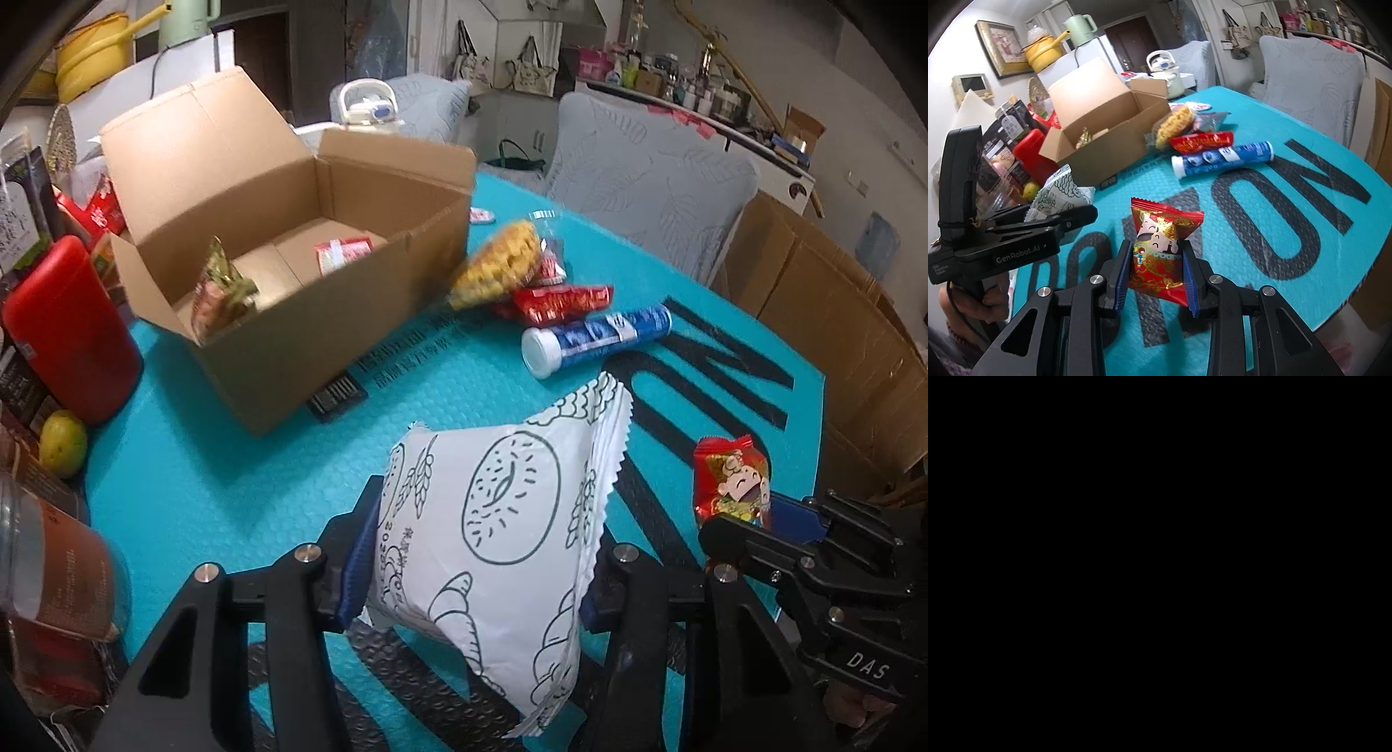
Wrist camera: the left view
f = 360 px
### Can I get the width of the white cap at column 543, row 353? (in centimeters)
2.8 cm

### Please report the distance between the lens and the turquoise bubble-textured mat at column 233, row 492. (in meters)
0.179 m

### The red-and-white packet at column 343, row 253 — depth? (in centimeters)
32.1 cm

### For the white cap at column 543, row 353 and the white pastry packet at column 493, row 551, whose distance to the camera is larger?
The white cap

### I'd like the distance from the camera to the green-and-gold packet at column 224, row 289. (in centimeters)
20.2 cm

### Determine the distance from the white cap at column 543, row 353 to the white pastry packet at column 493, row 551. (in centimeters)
17.8 cm

